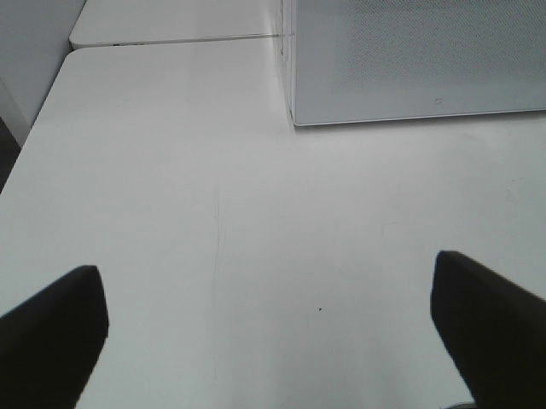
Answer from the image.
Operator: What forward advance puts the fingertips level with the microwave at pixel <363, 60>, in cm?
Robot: 37.5
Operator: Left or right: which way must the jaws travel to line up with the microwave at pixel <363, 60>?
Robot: right
